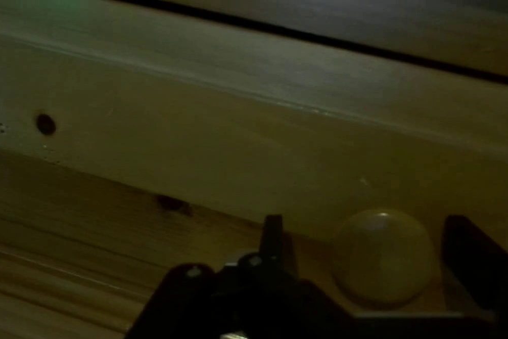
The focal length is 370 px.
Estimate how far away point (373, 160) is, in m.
0.156
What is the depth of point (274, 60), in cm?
15.2
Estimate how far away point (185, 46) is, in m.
0.157
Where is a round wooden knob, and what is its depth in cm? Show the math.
Location: (384, 260)
Edge pixels: (330, 262), (434, 252)
Apparent size = √((434 − 330)² + (262 − 252)²) = 104 px
Actual size ≈ 4.7 cm
Depth = focal length × actual size ÷ apparent size = 370 × 4.7 ÷ 104 = 16.7 cm
